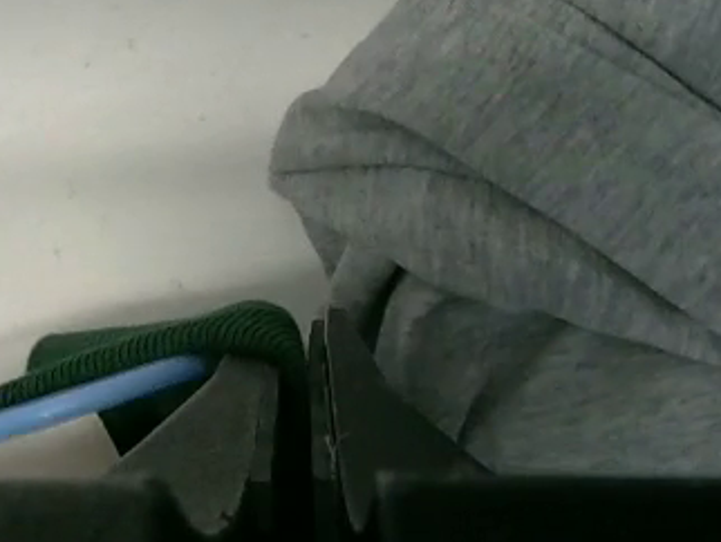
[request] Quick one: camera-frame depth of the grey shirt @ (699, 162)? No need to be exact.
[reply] 16 centimetres
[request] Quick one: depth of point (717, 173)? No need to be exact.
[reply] 16 centimetres
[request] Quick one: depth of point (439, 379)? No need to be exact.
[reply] 18 centimetres
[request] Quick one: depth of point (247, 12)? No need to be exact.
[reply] 22 centimetres
